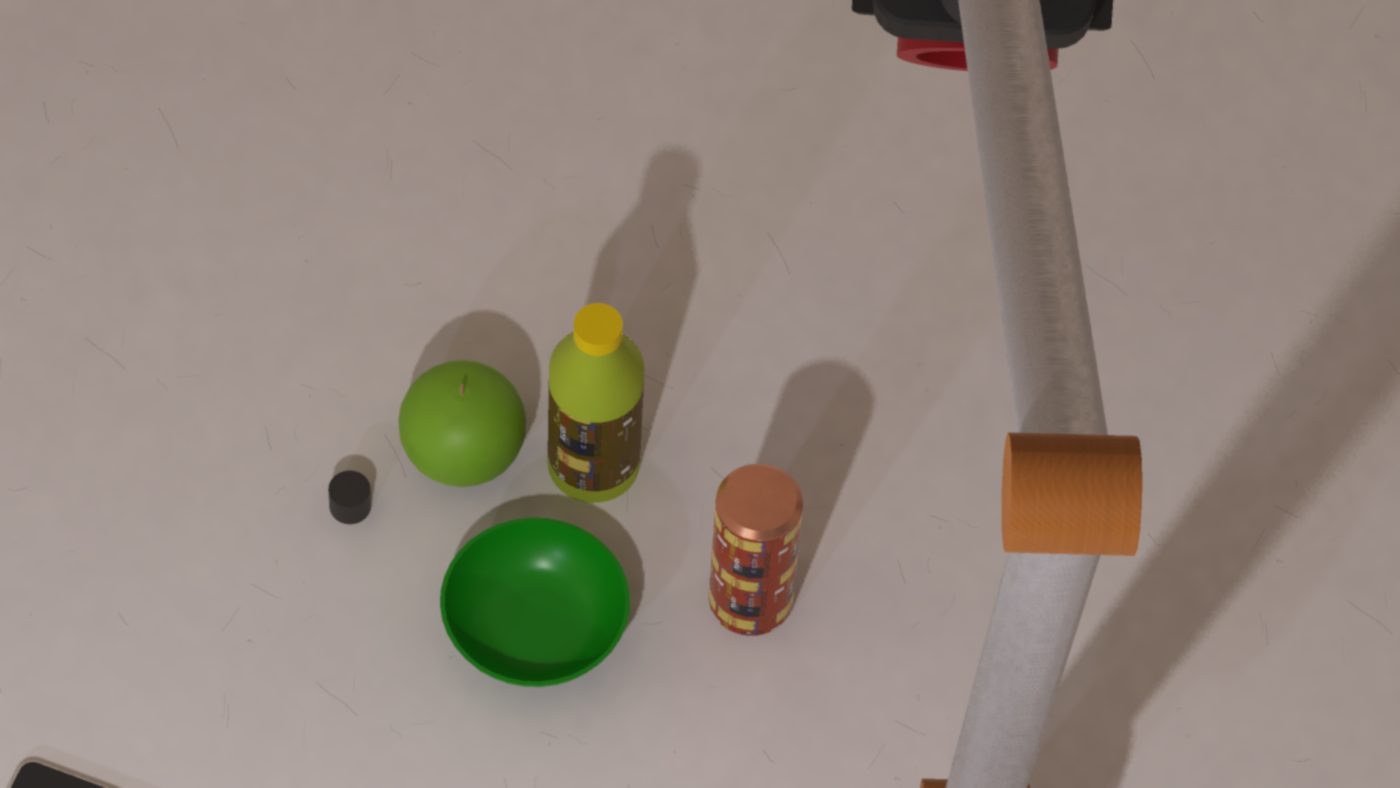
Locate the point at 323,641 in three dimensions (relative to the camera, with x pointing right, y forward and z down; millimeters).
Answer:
(-235, 3225, 154)

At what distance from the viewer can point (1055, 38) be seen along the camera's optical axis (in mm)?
3062

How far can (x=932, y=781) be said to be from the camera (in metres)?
3.044

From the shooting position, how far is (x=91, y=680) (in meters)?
3.206

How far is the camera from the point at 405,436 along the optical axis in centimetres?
324.6

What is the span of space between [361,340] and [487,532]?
0.182 meters

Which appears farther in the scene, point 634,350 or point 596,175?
point 596,175

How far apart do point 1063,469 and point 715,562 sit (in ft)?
2.382

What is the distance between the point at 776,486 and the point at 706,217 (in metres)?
0.309

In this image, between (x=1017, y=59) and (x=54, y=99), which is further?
(x=54, y=99)

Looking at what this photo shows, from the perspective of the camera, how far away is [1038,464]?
8.135ft

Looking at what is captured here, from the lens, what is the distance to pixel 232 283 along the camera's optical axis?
11.002 feet

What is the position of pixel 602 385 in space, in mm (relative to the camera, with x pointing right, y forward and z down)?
(-60, 3168, -5)

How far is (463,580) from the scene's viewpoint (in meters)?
3.227

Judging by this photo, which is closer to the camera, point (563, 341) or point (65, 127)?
point (563, 341)

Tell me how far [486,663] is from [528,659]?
0.029 meters

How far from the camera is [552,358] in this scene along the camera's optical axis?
3190mm

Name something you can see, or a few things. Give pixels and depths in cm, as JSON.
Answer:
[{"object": "can", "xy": [755, 549], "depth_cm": 313.4}, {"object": "cylinder", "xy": [349, 497], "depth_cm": 325.1}]
